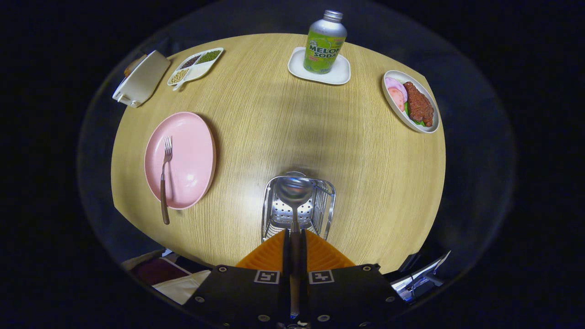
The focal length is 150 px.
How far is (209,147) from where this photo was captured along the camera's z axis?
0.235 meters

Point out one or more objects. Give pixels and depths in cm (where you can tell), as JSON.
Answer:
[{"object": "soda bottle", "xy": [325, 43]}, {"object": "round wooden table", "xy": [274, 114], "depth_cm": 25.2}, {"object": "wire cutlery holder", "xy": [274, 215]}, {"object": "white box", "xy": [141, 78]}, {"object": "small white tray", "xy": [340, 73], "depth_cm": 25.2}, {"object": "pink plate", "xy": [192, 155], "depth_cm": 23.5}]

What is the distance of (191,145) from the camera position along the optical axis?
0.775 feet

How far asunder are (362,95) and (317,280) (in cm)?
33.7

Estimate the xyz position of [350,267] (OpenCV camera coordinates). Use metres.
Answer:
(0.033, 0.068, 0.061)

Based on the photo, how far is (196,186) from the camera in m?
0.230

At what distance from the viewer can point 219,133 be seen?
24.6 centimetres

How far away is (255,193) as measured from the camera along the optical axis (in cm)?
23.9

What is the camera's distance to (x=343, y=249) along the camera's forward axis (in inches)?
9.10

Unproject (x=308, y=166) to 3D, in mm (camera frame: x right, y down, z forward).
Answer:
(26, 3, 246)

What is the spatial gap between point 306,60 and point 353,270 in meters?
0.338

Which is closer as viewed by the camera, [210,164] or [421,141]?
[210,164]

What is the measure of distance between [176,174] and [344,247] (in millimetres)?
367

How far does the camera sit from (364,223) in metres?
0.239

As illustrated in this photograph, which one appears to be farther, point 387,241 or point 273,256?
point 387,241

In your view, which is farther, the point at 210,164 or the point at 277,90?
the point at 277,90

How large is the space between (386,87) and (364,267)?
33.7cm

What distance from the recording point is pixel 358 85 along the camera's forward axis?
25.7 centimetres
